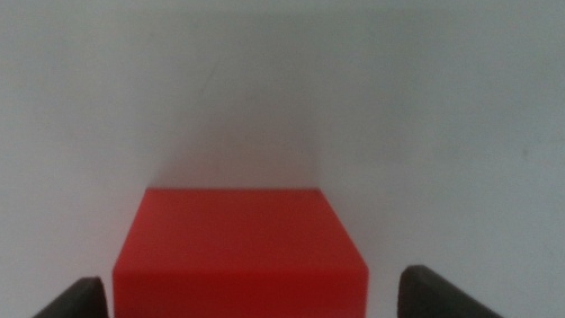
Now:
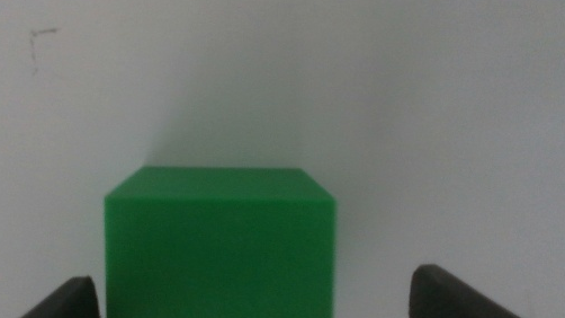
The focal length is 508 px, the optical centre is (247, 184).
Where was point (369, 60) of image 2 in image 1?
out of view
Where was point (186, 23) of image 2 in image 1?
out of view
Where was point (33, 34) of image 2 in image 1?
out of view
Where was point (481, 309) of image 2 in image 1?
on the gripper
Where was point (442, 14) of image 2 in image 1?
out of view
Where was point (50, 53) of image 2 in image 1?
out of view
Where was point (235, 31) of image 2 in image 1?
out of view
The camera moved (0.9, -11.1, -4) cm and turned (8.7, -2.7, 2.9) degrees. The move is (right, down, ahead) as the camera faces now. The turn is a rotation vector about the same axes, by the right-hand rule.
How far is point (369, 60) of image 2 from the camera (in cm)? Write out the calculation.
Match in image 1: out of view, so can't triangulate
Depth by eye ~ 16.3 cm
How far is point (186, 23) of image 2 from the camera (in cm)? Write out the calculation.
Match in image 1: out of view, so can't triangulate
Depth by eye ~ 16.1 cm
